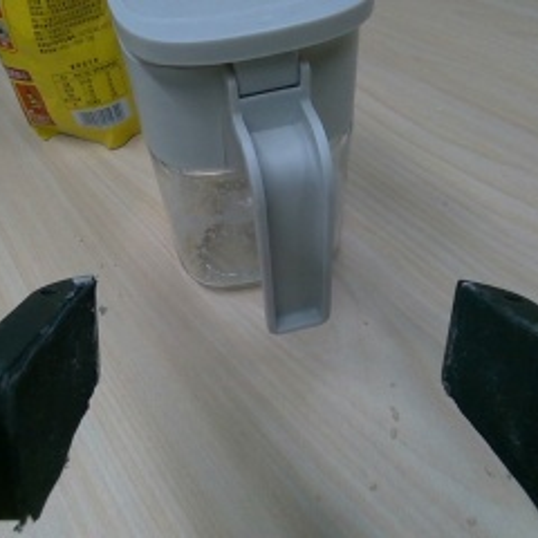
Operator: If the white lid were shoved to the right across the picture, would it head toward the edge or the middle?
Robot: the middle
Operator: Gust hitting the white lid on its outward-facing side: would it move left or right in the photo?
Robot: right
